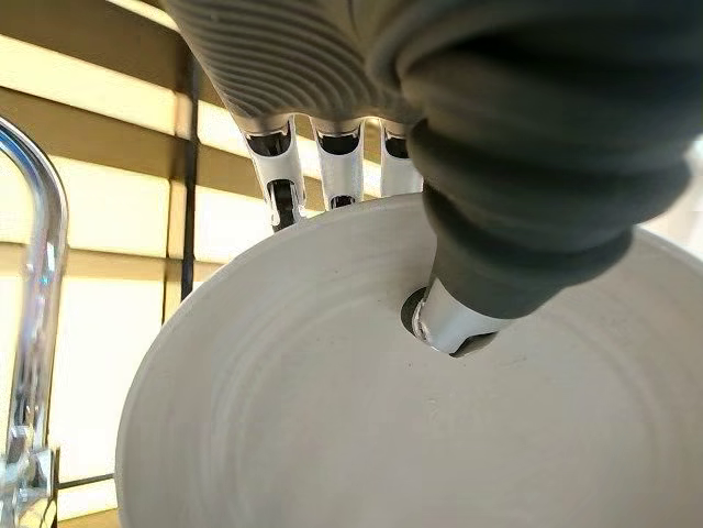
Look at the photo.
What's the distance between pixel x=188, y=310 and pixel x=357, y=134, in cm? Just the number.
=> 8
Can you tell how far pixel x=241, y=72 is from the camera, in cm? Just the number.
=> 8
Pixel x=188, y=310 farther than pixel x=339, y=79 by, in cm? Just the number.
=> 4
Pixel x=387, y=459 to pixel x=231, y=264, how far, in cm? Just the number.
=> 10
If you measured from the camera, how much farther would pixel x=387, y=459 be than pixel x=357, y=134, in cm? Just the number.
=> 3
